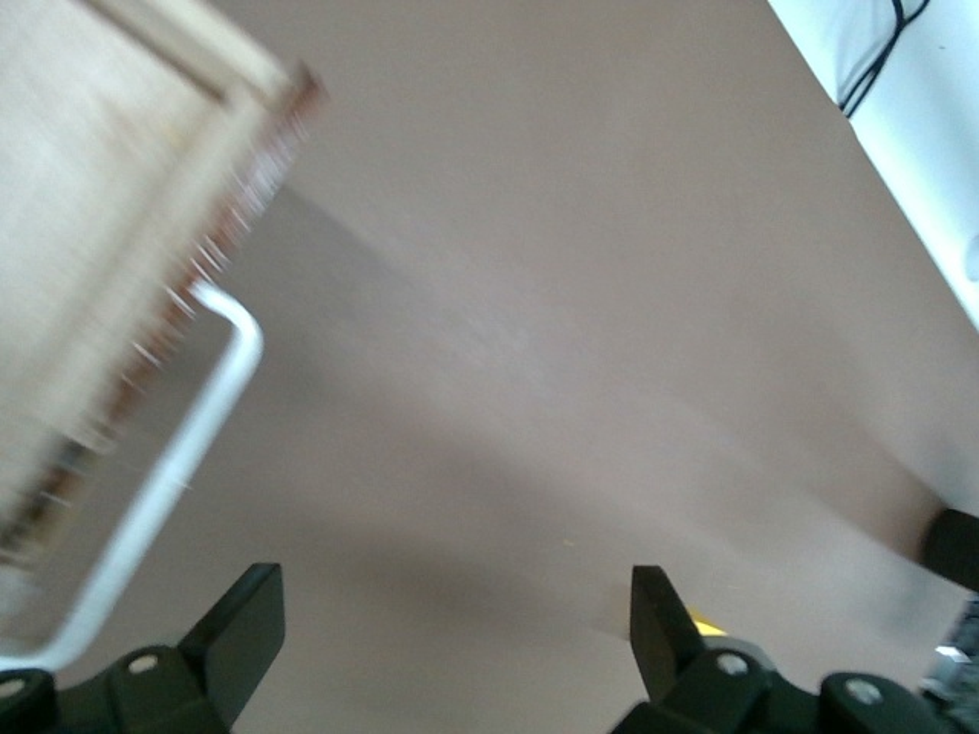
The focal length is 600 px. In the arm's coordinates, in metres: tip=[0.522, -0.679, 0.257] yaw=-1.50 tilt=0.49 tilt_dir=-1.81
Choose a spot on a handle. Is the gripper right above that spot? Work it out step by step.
Handle: at (178, 462)
Going straight down, the gripper lands at: (299, 389)
Gap right in the picture ~ -0.078 m
Gap up in the picture ~ -0.038 m
Picture right, in the arm's axes = (cos(yaw), sin(yaw)) = (cos(-1.50), sin(-1.50)) = (0.071, -0.997)
Picture up, in the arm's axes = (-sin(yaw), cos(yaw)) = (0.997, 0.071)
Move = gap right * picture right + gap up * picture up = -0.078 * (0.071, -0.997) + (-0.038) * (0.997, 0.071) = (-0.043, 0.075) m
New position = tip + move = (0.522, -0.679) + (-0.043, 0.075) = (0.479, -0.604) m
Distance to move = sqrt((-0.043)**2 + 0.075**2) = 0.086 m
Lined up (within 0.02 m)? 0.086 >= 0.02, so no
